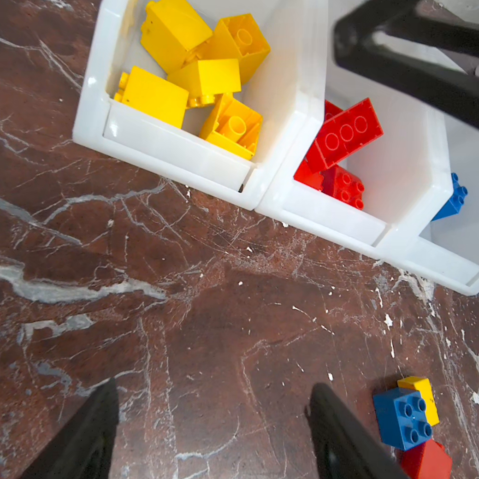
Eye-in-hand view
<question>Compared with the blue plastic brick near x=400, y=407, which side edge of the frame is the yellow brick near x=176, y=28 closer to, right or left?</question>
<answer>Left</answer>
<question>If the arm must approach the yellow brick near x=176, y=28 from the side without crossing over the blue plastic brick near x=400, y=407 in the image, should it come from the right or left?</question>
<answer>Left</answer>
